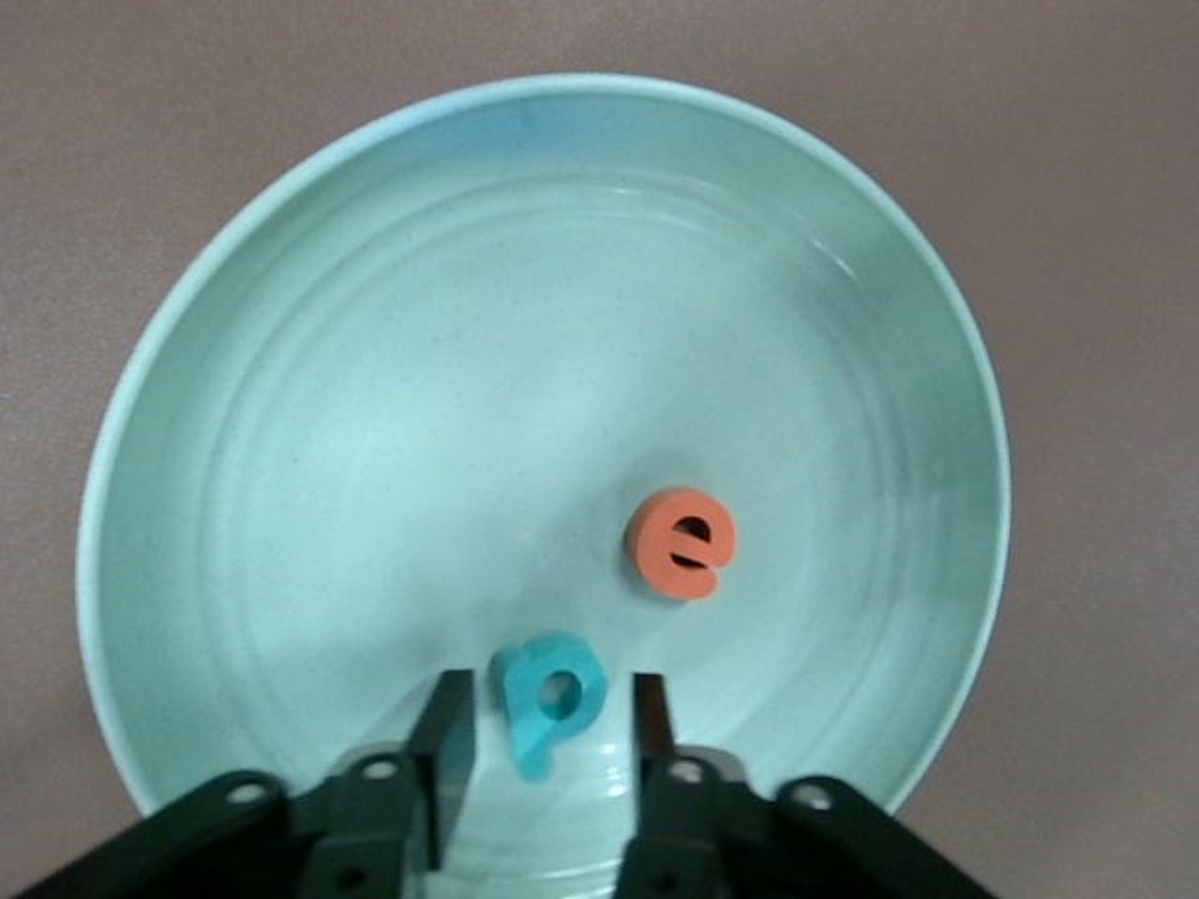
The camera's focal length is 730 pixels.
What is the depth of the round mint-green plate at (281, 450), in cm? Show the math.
Actual size: about 19.1 cm
Edge pixels: (87, 487), (1008, 487)
Apparent size = 1008 - 87 = 921 px
Distance from the camera = focal length * actual size / apparent size = 730 * 19.1 / 921 = 15.1 cm
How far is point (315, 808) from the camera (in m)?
0.113
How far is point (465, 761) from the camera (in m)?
0.149
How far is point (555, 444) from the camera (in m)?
0.165
